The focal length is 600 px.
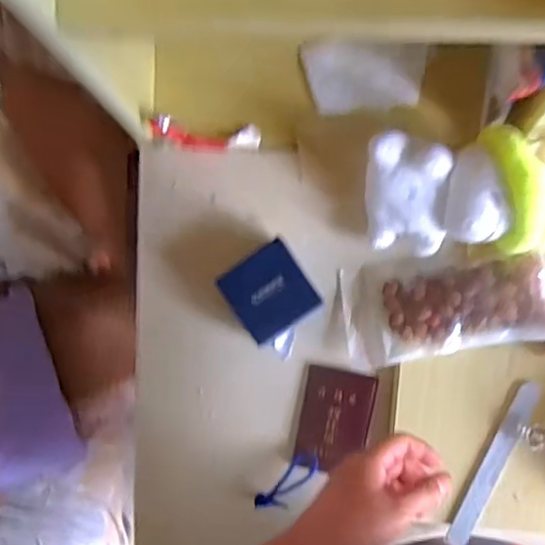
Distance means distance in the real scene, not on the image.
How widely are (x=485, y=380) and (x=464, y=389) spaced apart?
23 mm

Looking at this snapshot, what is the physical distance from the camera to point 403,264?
1.948 feet

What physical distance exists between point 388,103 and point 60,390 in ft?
2.181

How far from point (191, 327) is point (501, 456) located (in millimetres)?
334

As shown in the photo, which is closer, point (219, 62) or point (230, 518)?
point (230, 518)

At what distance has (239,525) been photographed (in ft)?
1.954

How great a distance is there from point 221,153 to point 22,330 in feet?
1.605

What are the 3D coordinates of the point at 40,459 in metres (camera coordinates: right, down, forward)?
(-0.381, 0.312, 0.967)

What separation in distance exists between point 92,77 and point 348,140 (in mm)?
244

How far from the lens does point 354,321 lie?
59.8 cm

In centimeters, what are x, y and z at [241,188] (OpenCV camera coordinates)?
(-2.9, -7.8, 63.9)

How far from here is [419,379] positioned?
0.578m

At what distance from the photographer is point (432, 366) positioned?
0.578 metres

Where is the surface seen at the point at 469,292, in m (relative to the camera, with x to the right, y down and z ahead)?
(0.185, 0.021, 0.559)

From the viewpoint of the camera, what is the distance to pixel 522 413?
21.67 inches

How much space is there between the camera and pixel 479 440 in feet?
1.846

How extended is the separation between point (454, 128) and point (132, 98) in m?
0.309

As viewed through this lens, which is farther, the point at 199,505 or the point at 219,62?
the point at 219,62

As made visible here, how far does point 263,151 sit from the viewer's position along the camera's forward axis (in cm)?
64.1

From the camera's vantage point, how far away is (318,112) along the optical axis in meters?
0.643
